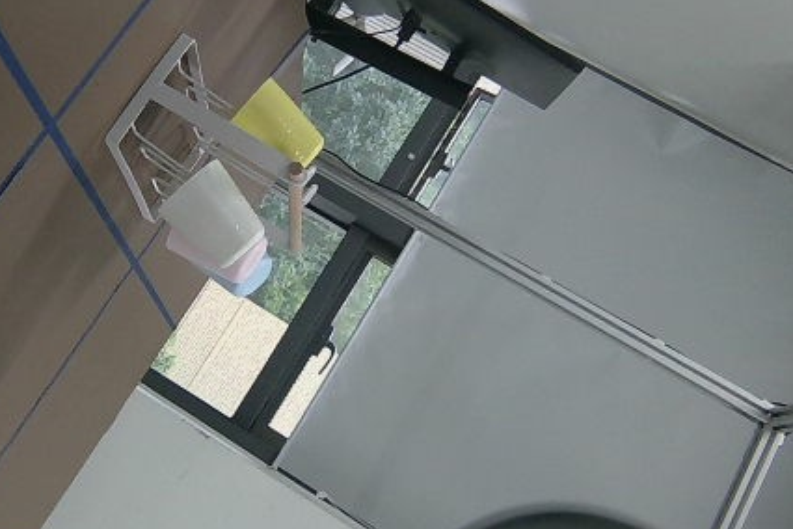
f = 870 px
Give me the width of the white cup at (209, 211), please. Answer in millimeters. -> Approximately 84 mm.
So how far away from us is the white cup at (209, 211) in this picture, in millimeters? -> Approximately 782 mm.
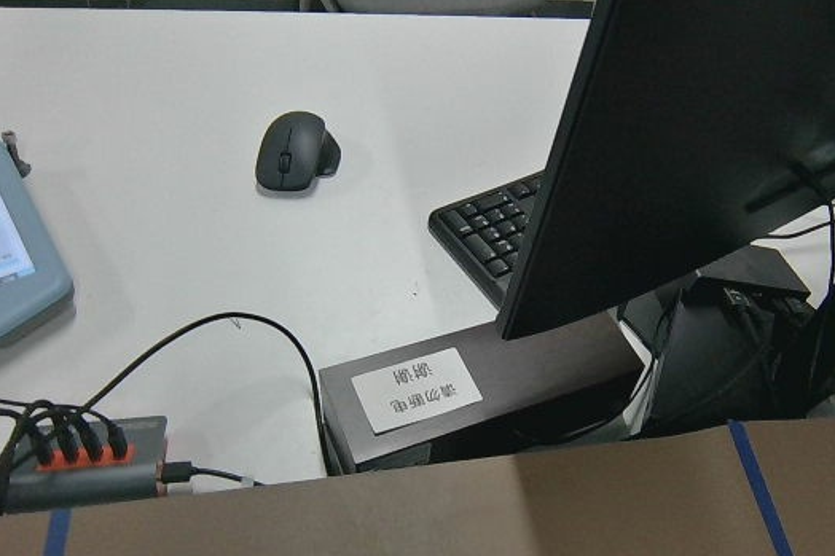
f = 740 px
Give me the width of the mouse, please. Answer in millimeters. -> Approximately 78 mm.
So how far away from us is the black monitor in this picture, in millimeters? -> Approximately 375 mm.
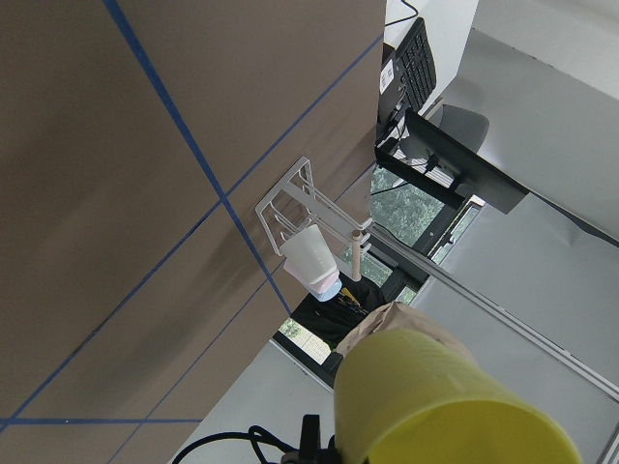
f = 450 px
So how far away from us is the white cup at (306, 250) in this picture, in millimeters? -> Approximately 733 mm.
